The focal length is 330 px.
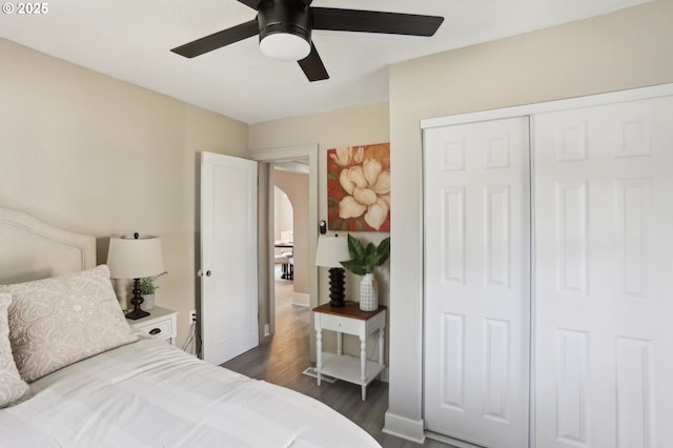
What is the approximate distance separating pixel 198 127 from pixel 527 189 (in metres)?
2.83

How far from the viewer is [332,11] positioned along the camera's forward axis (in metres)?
1.22

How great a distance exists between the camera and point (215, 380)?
136 centimetres

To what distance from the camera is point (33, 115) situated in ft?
6.73

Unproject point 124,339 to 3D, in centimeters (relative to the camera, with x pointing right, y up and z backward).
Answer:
(-109, -59, -168)

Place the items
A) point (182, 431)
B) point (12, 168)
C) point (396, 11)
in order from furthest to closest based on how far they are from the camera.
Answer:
1. point (12, 168)
2. point (396, 11)
3. point (182, 431)

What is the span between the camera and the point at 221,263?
324 cm

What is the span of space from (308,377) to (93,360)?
1.88 metres

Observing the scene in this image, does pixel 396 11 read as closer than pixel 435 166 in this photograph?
Yes

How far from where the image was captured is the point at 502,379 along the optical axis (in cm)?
194

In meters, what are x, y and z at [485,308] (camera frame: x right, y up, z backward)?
(0.90, -0.51, -1.99)

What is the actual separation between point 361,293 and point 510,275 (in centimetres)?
121

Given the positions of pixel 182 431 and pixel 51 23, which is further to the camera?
pixel 51 23

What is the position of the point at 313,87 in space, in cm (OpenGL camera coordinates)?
(-18, 111, -266)

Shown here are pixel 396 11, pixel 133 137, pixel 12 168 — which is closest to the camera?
pixel 396 11

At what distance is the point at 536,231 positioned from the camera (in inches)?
72.4

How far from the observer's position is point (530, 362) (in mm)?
1875

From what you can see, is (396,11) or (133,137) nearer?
(396,11)

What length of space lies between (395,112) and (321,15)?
1.07 meters

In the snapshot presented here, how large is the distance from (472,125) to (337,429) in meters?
1.79

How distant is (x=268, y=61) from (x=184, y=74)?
2.26 feet

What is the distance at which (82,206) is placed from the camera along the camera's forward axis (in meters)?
2.30

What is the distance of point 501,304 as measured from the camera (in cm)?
195
